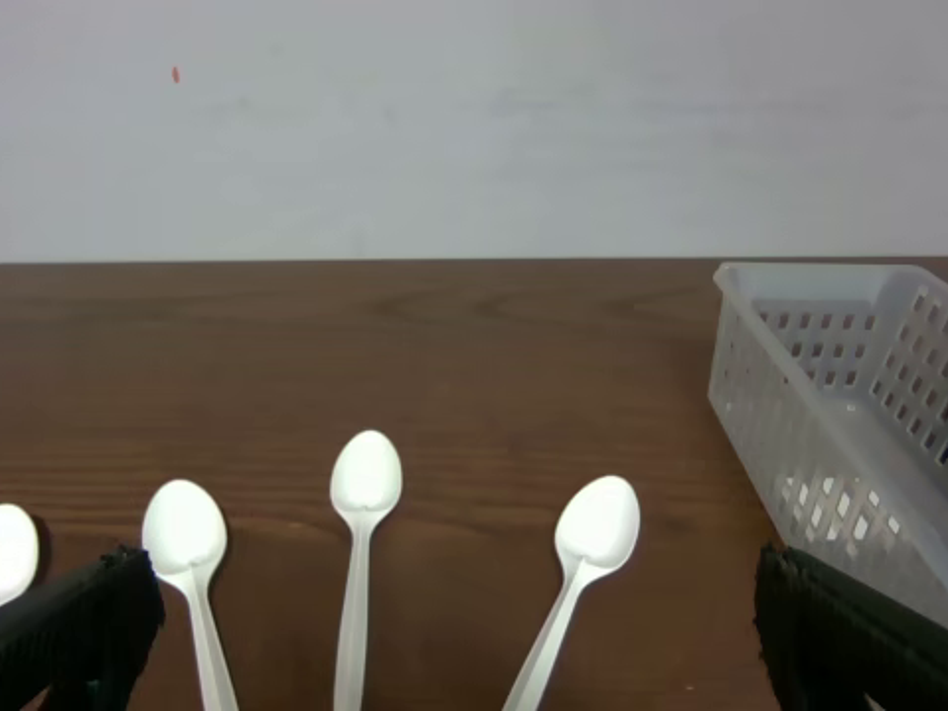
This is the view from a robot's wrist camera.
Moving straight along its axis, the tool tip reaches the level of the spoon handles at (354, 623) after 12.7 centimeters.
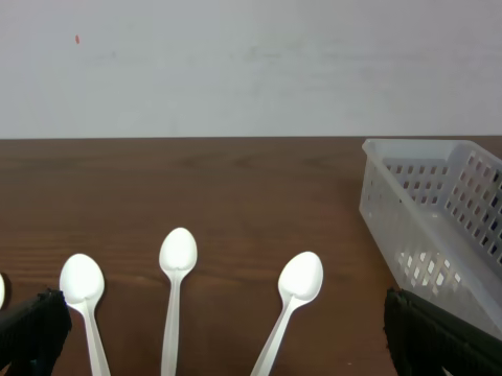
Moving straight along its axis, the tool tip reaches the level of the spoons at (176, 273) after 18.3 centimeters.
